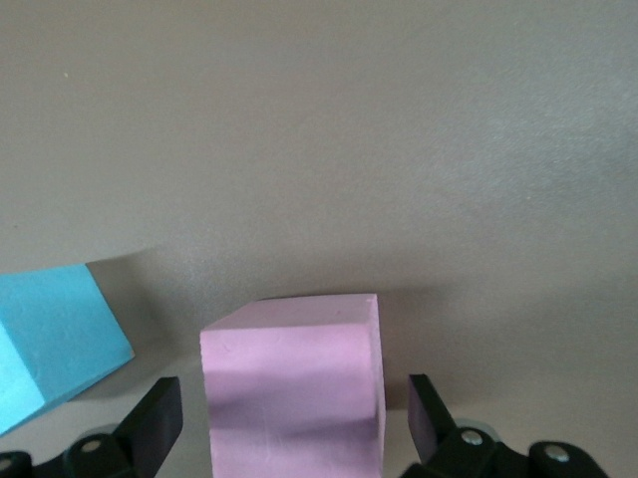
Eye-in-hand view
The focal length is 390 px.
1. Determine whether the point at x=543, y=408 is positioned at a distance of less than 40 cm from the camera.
Yes
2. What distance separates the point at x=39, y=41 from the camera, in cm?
21.6 cm
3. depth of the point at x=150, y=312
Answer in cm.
21.1 cm
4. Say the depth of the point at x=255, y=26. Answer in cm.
19.3 cm
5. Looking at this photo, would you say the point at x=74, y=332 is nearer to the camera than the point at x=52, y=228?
Yes
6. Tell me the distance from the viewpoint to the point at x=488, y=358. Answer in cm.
17.8 cm
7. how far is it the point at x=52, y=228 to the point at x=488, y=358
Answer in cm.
24.4 cm
